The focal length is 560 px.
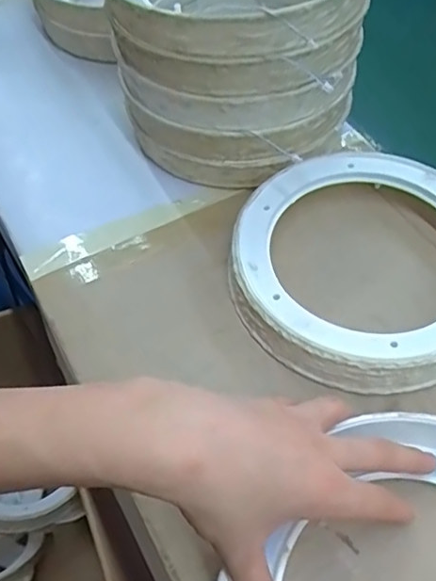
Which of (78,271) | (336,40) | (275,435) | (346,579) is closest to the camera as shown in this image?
(275,435)

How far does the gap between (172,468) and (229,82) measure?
289 millimetres

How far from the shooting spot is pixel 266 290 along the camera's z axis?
40.3 centimetres

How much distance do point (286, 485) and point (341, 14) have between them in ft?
1.075

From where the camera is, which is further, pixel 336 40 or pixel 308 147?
pixel 308 147

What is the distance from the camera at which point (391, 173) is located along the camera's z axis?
0.470 meters

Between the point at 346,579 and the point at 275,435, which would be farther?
the point at 346,579

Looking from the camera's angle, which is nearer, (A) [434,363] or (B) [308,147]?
(A) [434,363]

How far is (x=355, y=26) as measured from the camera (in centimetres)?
42.2

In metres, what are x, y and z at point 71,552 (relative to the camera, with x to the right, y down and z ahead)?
(-0.265, 0.474, 1.023)

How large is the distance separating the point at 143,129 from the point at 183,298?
0.168 m

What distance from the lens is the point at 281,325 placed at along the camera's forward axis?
1.257 feet

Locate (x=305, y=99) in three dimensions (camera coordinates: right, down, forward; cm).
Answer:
(7.0, -15.1, 43.8)

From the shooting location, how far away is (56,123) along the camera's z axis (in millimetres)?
583

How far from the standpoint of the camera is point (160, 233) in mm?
487

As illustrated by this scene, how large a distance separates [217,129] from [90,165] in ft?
0.534

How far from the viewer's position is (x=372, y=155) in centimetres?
47.7

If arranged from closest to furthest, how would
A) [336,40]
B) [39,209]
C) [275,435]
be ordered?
[275,435]
[336,40]
[39,209]

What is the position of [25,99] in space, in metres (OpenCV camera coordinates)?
(-0.208, -0.207, 0.613)

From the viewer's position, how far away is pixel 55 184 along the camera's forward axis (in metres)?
0.551

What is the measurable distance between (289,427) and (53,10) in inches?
20.36

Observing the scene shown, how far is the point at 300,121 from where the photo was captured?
1.489 feet

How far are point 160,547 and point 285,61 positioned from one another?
0.339 meters
